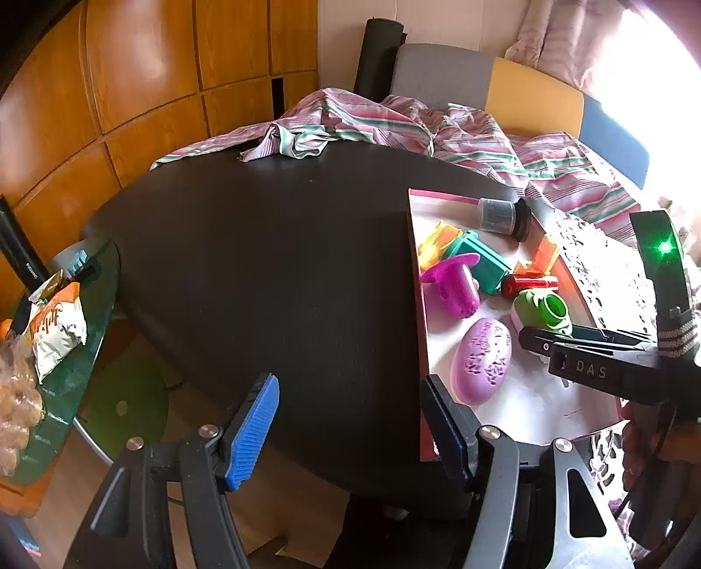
striped cloth (x, y): column 394, row 127
the box at column 416, row 280 camera distance: 0.23 metres
